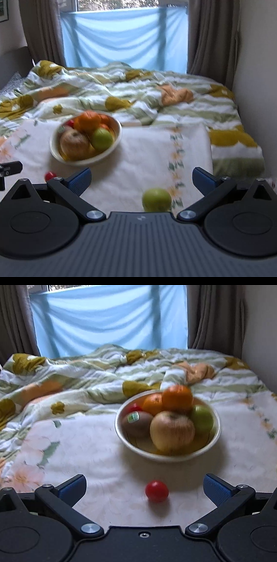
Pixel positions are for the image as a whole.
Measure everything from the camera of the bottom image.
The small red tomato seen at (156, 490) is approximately 31 mm in width.
